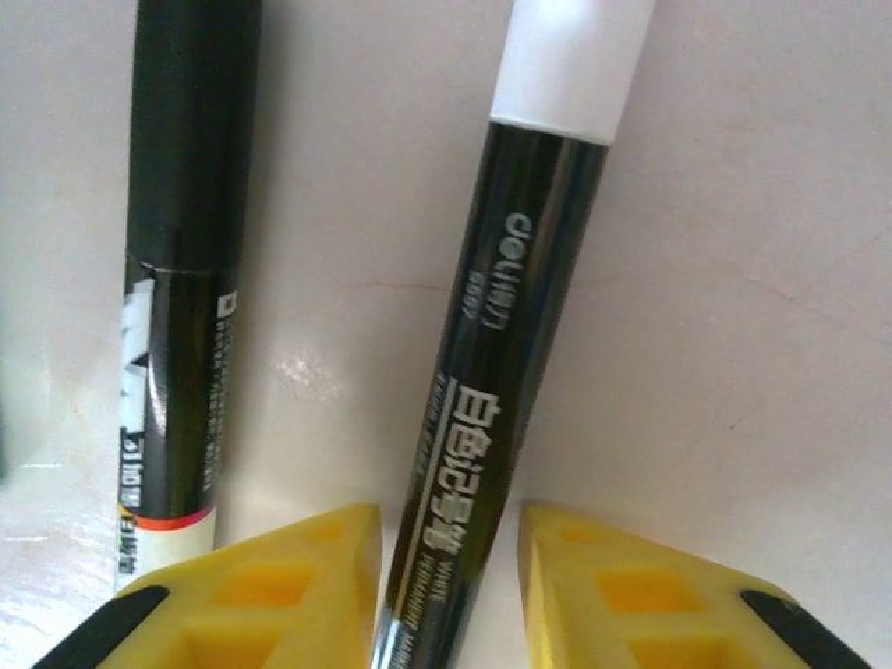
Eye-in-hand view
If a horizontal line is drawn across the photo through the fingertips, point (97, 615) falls below it.
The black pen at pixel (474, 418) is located 3 centimeters from the end effector's fingertips.
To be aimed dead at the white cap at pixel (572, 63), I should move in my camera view up.
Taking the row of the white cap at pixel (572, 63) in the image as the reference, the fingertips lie below it.
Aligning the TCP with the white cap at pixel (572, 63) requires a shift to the right.
